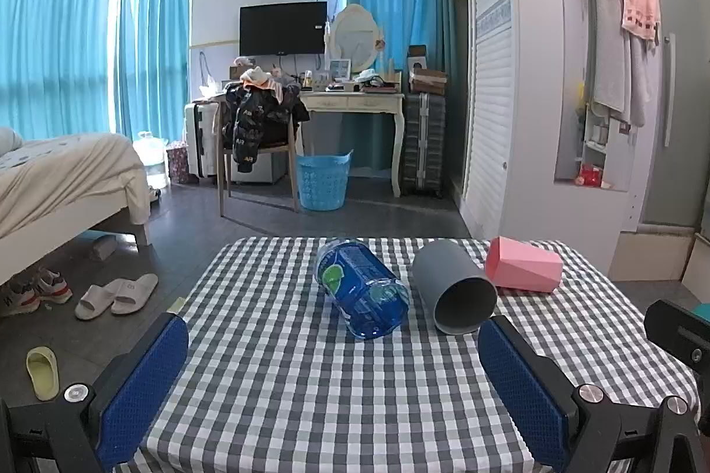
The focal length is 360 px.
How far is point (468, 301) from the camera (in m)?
0.360
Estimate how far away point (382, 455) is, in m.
0.211
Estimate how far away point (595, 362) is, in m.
0.272
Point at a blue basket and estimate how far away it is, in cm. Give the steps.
Location: (323, 181)
Edges: (297, 183), (348, 181)
Apparent size = sqrt((348 - 297)^2 + (183 - 181)^2) = 51 px
Physical size: about 30.6 cm
Distance from the camera = focal length * physical size / apparent size = 360 * 30.6 / 51 = 216.0 cm
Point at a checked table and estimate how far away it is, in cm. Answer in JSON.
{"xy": [322, 394], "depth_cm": 27.0}
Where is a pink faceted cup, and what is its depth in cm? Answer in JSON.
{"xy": [524, 264], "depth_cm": 38.9}
